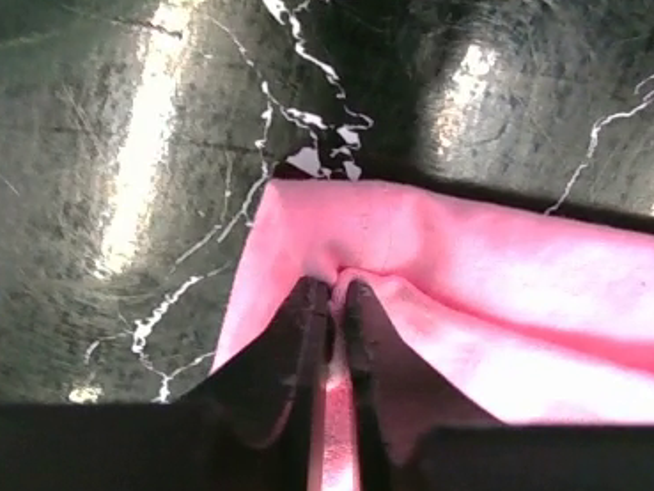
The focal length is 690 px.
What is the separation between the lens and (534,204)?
0.488 feet

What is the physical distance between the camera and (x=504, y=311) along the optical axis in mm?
152

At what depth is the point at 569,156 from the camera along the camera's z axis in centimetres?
14.3

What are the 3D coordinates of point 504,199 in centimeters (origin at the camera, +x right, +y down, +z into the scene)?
(3.8, -1.0, 14.8)

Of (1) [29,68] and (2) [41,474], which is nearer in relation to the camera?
(2) [41,474]

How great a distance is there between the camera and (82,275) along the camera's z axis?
0.160 metres

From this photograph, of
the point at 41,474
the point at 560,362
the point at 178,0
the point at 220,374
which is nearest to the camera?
the point at 41,474

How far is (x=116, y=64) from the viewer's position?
0.135 meters

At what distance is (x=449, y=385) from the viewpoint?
89mm

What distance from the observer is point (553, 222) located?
149 mm

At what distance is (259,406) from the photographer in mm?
81

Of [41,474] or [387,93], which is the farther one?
[387,93]

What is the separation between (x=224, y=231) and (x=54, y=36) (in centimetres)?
5.2

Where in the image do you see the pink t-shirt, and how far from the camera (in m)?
(631,311), 0.152 m

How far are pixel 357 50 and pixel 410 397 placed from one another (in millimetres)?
75

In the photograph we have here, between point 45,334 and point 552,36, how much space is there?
13.2 cm

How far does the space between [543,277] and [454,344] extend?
24mm

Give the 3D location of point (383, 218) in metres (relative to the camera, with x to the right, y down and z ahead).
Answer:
(0.012, -0.006, 0.145)
